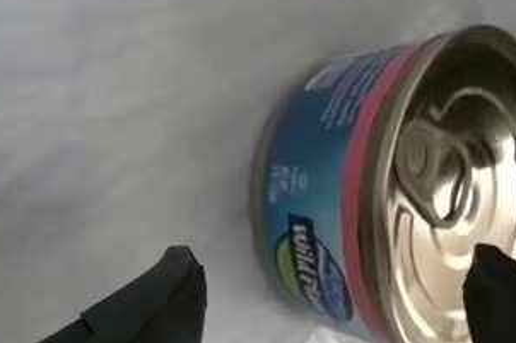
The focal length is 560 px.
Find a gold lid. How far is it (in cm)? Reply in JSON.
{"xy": [457, 190], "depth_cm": 13.7}
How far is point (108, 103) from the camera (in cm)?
11.6
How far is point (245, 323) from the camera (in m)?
0.15
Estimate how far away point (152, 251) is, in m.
0.13
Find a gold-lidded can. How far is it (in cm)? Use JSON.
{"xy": [388, 180], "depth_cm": 11.4}
